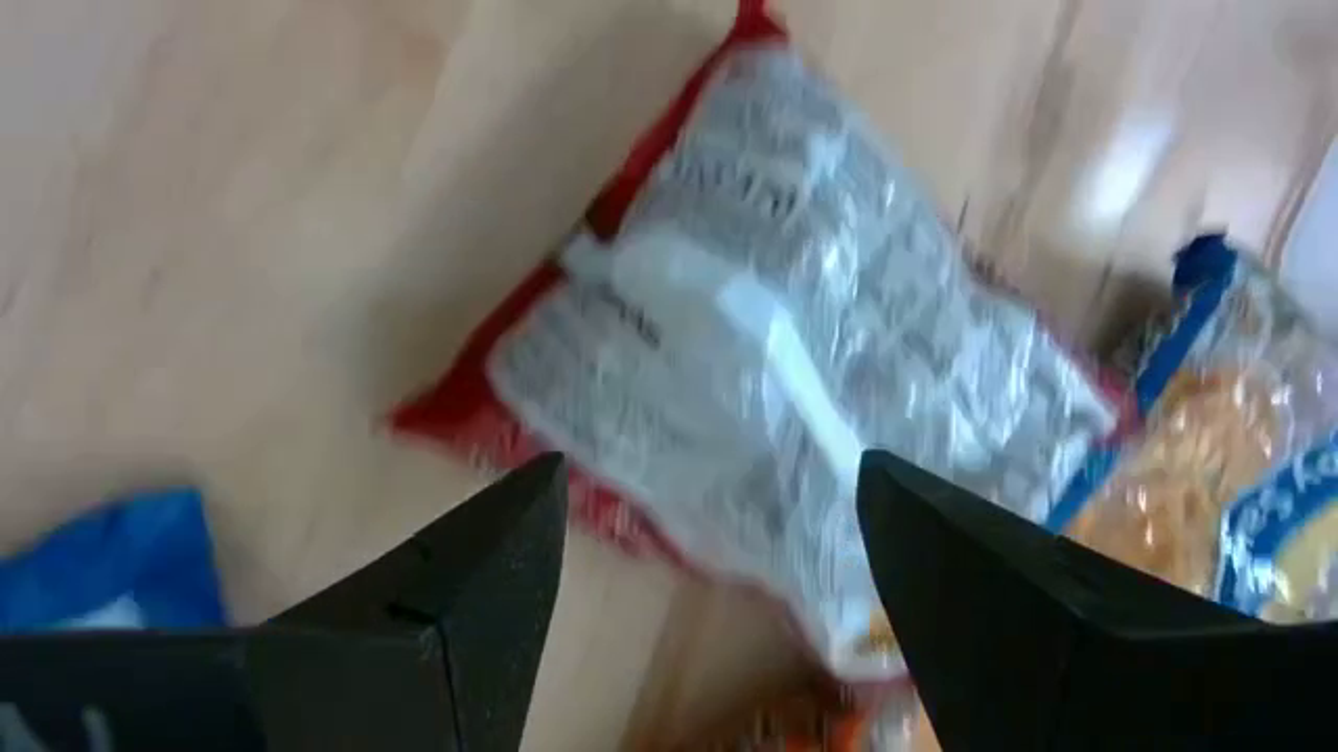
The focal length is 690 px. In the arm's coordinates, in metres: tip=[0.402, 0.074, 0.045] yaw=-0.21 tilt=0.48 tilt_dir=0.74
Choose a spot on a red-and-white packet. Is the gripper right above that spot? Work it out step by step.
Red-and-white packet: at (793, 397)
Spot straight below the gripper: (716, 483)
Error right in the picture ≈ 0.014 m
Error up in the picture ≈ 0.014 m
Picture right, in the arm's axes = (cos(yaw), sin(yaw)) = (cos(-0.21), sin(-0.21)) = (0.978, -0.208)
Picture up, in the arm's axes = (-sin(yaw), cos(yaw)) = (0.208, 0.978)
Move = error right * picture right + error up * picture up = 0.014 * (0.978, -0.208) + 0.014 * (0.208, 0.978) = (0.017, 0.011) m
Goal = tip + move = (0.402, 0.074) + (0.017, 0.011) = (0.419, 0.085) m
Distance to move = sqrt(0.017^2 + 0.011^2) = 0.02025 m
Lined up (within 0.02 m)? 0.02025 >= 0.02, so no
